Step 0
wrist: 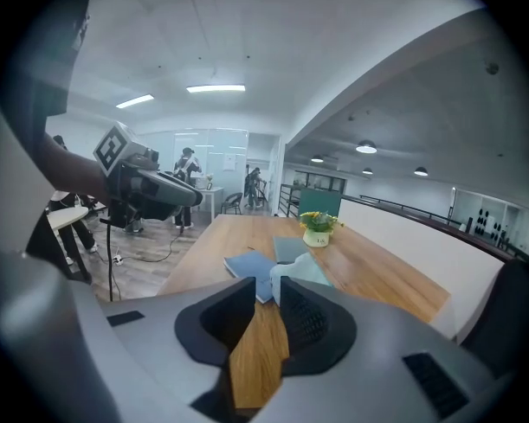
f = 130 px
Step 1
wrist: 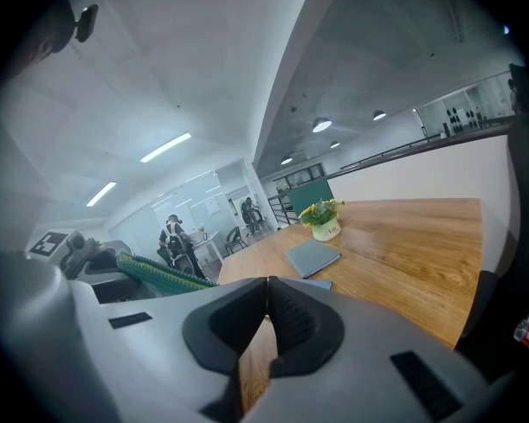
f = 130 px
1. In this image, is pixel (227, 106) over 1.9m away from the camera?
yes
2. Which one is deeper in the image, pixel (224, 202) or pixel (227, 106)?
pixel (224, 202)
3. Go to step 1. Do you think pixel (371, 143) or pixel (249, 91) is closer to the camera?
pixel (249, 91)
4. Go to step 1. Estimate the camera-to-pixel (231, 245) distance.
3.121m
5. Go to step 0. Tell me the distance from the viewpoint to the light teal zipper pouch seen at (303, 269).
0.318m
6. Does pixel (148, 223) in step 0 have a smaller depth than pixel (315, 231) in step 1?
no
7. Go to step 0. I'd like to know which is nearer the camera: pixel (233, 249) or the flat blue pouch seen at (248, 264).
the flat blue pouch seen at (248, 264)
